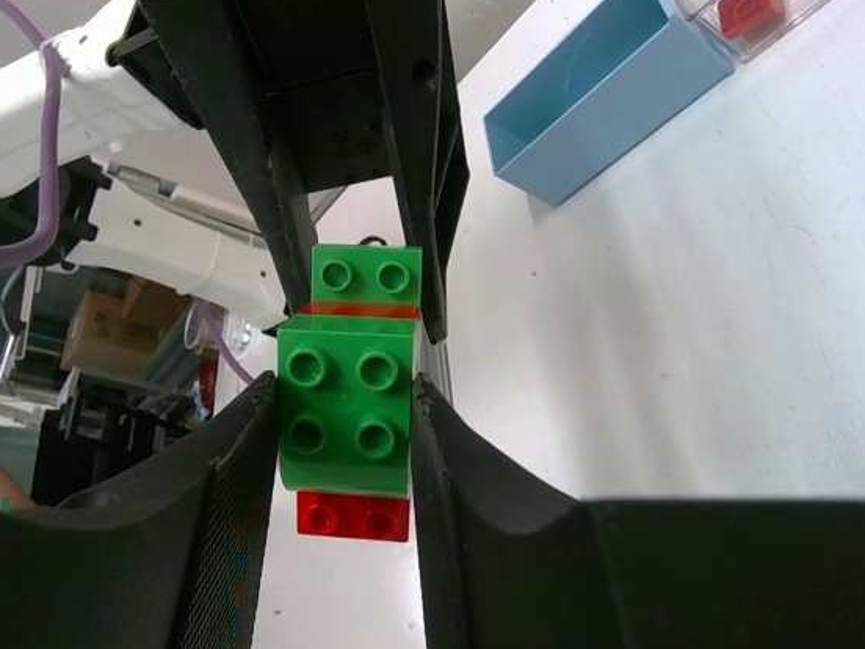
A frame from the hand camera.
What's the minimum gripper opening that fits around the blue box at pixel (635, 61)?

~99mm

what depth is the blue box at pixel (635, 61) at

~410mm

Estimate the physical length of the blue box at pixel (635, 61) from the picture.

~162mm

